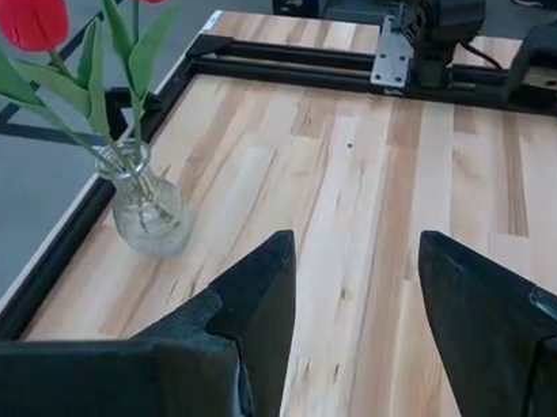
Input: Can you tell me how I should move the hand, sideways, vertically and forward or back, to get to the long leaf at pixel [141, 57]?
a) left 5.5 inches / up 1.1 inches / forward 9.2 inches b) right 5.5 inches / up 1.1 inches / forward 9.2 inches c) left 5.5 inches / down 1.1 inches / forward 9.2 inches d) right 5.5 inches / down 1.1 inches / forward 9.2 inches
Output: a) left 5.5 inches / up 1.1 inches / forward 9.2 inches
Input: How far must the arm move sideways so the gripper is aligned with the tulip at pixel [27, 3]?
a) right 6.0 inches b) left 6.0 inches
Output: b) left 6.0 inches
Input: Up or down from the gripper's aim in the wrist cam: how far to the tulip at pixel [27, 3]?
a) down 2.5 inches b) up 2.5 inches
Output: b) up 2.5 inches
Input: how far till the fingertips are even with the tulip at pixel [27, 3]
a) 5.2 inches b) 3.2 inches
Output: a) 5.2 inches
